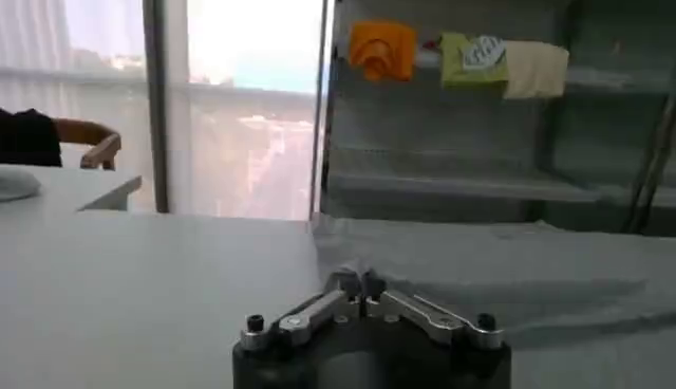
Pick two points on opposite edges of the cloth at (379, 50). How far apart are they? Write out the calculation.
Actual size ≈ 17.7 cm
Endpoints: (350, 49), (414, 53)
Size in the image = √((414 − 350)² + (53 − 49)²) = 64 px
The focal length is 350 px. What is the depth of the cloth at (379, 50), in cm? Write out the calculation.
Depth = focal length × actual size / size in the image = 350 × 17.7 / 64 = 96.8 cm
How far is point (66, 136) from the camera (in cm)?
137.4
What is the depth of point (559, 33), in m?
1.351
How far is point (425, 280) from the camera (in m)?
0.360
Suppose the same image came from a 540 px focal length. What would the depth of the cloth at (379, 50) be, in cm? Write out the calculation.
Depth = focal length × actual size / size in the image = 540 × 17.7 / 64 = 149.3 cm
